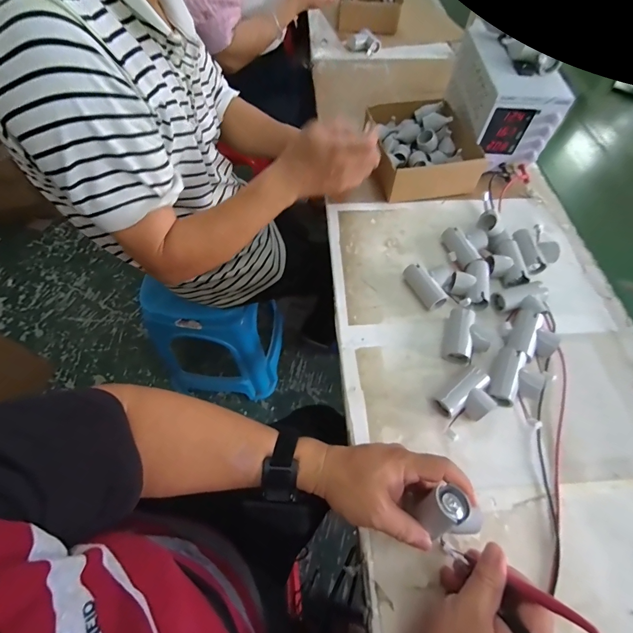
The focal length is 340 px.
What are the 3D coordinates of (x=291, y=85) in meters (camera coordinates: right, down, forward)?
(-0.087, -0.798, 1.166)

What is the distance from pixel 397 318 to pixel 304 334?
0.717 metres

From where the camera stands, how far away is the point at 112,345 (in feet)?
4.247

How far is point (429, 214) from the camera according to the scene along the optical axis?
631 millimetres

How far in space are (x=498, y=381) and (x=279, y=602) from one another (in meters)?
0.426

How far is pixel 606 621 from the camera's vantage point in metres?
0.331

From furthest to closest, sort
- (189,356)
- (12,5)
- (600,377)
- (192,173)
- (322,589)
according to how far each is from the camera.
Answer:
(189,356), (322,589), (192,173), (600,377), (12,5)

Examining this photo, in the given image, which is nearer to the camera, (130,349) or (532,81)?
(532,81)

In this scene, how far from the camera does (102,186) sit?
40.8 cm

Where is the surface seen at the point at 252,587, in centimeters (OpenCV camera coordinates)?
(-6.9, 29.5, 36.8)

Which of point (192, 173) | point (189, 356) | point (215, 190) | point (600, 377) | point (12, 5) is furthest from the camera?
point (189, 356)

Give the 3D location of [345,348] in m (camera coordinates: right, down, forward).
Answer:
(0.042, 0.045, 0.482)

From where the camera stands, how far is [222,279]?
72.2cm

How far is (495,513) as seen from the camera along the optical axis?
0.381m

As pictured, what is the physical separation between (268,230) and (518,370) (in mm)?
591

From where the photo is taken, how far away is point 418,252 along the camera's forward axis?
0.579m

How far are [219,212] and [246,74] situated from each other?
0.782 meters

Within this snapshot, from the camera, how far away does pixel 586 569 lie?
0.353 meters

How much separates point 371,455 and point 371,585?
0.134 meters

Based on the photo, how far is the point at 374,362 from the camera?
1.536ft

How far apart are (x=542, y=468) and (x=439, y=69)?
97.4 centimetres

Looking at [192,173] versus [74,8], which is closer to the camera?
[74,8]

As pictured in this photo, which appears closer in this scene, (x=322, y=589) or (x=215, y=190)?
(x=215, y=190)
